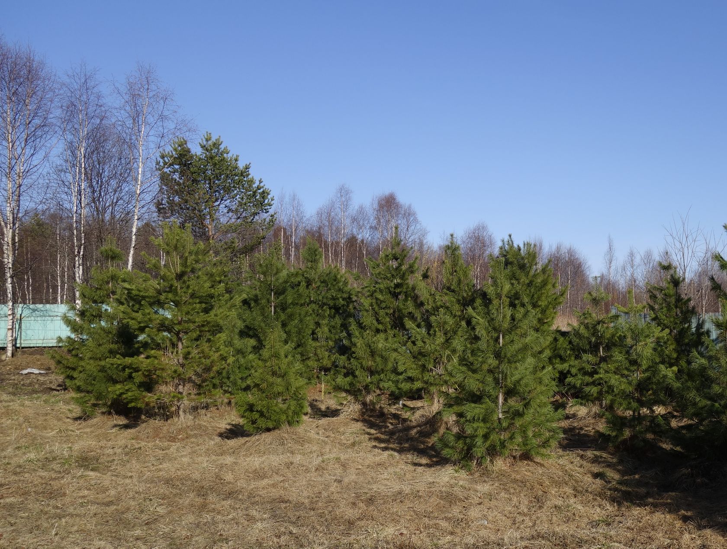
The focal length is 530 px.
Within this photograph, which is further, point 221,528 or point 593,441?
point 593,441

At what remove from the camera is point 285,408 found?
8.85 m

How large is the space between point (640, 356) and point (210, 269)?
7734 mm

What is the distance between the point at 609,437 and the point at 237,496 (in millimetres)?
5529

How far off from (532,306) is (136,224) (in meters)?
14.6

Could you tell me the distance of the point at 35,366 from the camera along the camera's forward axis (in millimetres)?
17891

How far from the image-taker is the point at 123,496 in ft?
20.8

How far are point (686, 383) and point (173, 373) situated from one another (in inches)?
311

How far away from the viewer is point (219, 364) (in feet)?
32.3

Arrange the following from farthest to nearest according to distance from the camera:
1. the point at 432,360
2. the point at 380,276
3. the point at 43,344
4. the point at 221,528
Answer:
the point at 43,344 → the point at 380,276 → the point at 432,360 → the point at 221,528

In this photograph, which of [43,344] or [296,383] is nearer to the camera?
[296,383]

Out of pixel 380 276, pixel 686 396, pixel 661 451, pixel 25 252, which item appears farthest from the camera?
pixel 25 252

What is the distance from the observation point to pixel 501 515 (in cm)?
561

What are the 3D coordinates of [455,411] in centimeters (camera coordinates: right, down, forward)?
(125, 188, 727)

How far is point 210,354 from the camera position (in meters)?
9.68

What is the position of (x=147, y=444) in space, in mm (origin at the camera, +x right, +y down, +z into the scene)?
(-3684, 2897, 9086)

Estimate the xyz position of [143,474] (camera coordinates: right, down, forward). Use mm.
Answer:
(-3037, 2766, 7344)

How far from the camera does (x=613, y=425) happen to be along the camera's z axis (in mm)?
7844

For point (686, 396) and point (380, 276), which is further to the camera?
point (380, 276)

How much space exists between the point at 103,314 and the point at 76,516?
623cm

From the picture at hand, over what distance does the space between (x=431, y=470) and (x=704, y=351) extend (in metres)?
5.44

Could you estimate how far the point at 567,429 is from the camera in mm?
9773

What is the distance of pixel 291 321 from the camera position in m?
12.0
